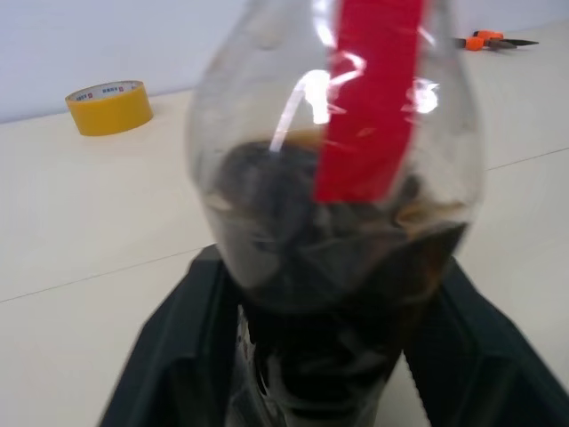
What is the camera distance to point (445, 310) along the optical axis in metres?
0.069

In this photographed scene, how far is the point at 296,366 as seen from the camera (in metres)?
0.069

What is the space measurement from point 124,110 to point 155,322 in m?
0.423

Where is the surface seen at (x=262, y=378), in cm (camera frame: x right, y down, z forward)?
(-0.6, 3.7, 7.7)

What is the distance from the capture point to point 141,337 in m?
0.065

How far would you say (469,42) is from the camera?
1.908 feet

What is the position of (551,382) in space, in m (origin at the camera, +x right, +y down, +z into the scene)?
(0.047, 0.031, 0.062)

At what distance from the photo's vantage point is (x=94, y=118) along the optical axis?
41.9 centimetres

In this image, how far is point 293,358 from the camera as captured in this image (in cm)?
6.9

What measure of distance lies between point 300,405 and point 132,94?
439mm

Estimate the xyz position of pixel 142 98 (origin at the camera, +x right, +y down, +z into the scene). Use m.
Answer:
(-0.181, -0.141, 0.436)

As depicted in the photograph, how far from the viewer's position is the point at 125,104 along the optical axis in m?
0.422

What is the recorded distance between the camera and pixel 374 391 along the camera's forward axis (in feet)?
0.249

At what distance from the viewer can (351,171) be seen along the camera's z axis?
0.090 m
